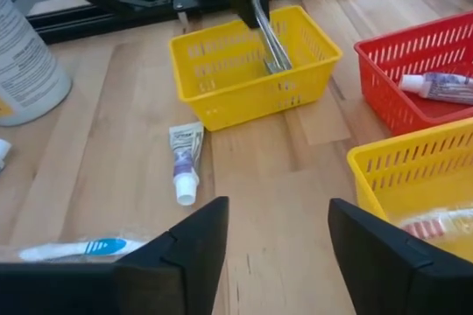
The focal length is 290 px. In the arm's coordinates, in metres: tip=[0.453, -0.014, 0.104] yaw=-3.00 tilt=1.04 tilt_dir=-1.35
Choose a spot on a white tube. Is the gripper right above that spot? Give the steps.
White tube: at (186, 153)
Spot straight below the gripper: (293, 287)
Gap right in the picture: about -0.088 m
Gap up in the picture: about 0.108 m
Picture right, in the arm's axes = (cos(yaw), sin(yaw)) = (cos(-3.00), sin(-3.00)) = (-0.990, -0.141)
Picture up, in the arm's axes = (-sin(yaw), cos(yaw)) = (0.141, -0.990)
Move = gap right * picture right + gap up * picture up = -0.088 * (-0.990, -0.141) + 0.108 * (0.141, -0.990) = (0.102, -0.095) m
Target = tip + move = (0.453, -0.014) + (0.102, -0.095) = (0.555, -0.109) m
Length of the move = sqrt(0.102^2 + (-0.095)^2) = 0.139 m
Lined up (within 0.02 m)? 0.139 >= 0.02, so no
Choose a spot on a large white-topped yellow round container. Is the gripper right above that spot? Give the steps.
Large white-topped yellow round container: at (15, 52)
Spot straight below the gripper: (293, 287)
Gap right in the picture: about -0.275 m
Gap up in the picture: about 0.219 m
Picture right, in the arm's axes = (cos(yaw), sin(yaw)) = (cos(-3.00), sin(-3.00)) = (-0.990, -0.141)
Picture up, in the arm's axes = (-sin(yaw), cos(yaw)) = (0.141, -0.990)
Move = gap right * picture right + gap up * picture up = -0.275 * (-0.990, -0.141) + 0.219 * (0.141, -0.990) = (0.303, -0.178) m
Target = tip + move = (0.453, -0.014) + (0.303, -0.178) = (0.756, -0.192) m
Length of the move = sqrt(0.303^2 + (-0.178)^2) = 0.351 m
Lined up (within 0.02 m)? 0.351 >= 0.02, so no
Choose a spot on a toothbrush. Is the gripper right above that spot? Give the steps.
Toothbrush: at (470, 217)
Spot straight below the gripper: (293, 287)
Gap right in the picture: about 0.118 m
Gap up in the picture: about 0.032 m
Picture right, in the arm's axes = (cos(yaw), sin(yaw)) = (cos(-3.00), sin(-3.00)) = (-0.990, -0.141)
Picture up, in the arm's axes = (-sin(yaw), cos(yaw)) = (0.141, -0.990)
Move = gap right * picture right + gap up * picture up = 0.118 * (-0.990, -0.141) + 0.032 * (0.141, -0.990) = (-0.112, -0.048) m
Target = tip + move = (0.453, -0.014) + (-0.112, -0.048) = (0.341, -0.062) m
Length of the move = sqrt((-0.112)^2 + (-0.048)^2) = 0.122 m
Lined up (within 0.02 m)? 0.122 >= 0.02, so no
